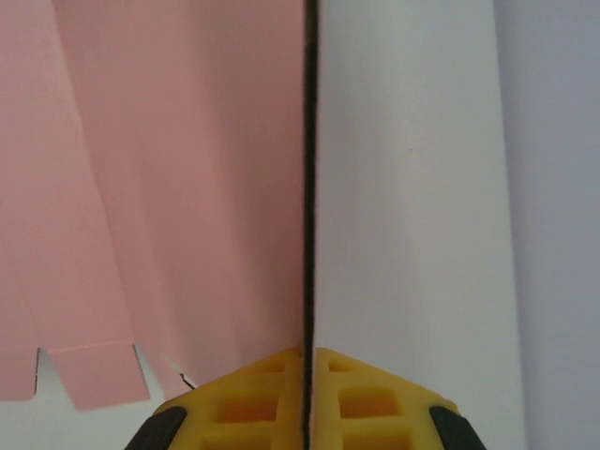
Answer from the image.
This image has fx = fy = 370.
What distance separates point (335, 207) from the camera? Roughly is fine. That's 32cm.
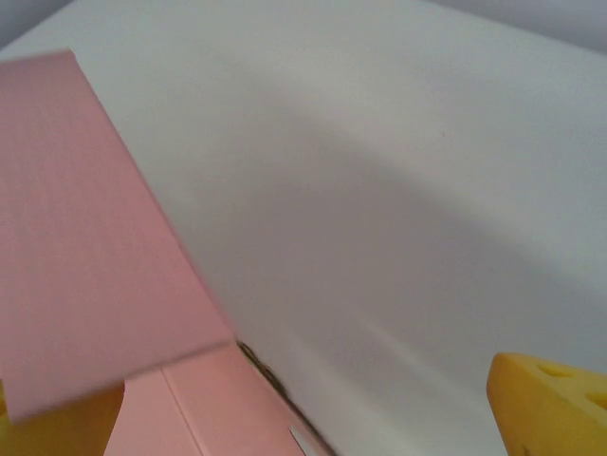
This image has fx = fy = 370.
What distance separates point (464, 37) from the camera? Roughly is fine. That's 41cm.
